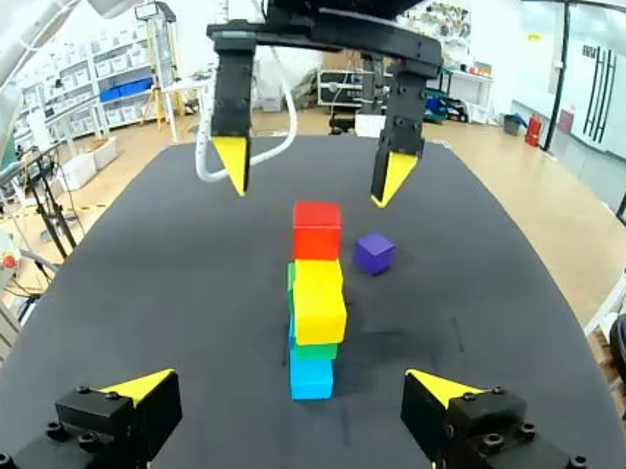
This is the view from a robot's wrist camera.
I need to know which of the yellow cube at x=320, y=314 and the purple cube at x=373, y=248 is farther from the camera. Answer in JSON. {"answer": "purple cube"}
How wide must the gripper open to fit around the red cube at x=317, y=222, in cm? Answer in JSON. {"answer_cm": 3.0}
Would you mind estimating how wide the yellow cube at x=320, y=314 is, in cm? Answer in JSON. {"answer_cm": 3.0}
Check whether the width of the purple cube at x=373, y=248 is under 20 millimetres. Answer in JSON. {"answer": false}
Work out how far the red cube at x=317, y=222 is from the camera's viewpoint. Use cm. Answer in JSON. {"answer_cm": 20.1}
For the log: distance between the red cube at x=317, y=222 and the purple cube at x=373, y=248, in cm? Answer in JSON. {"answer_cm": 13.6}
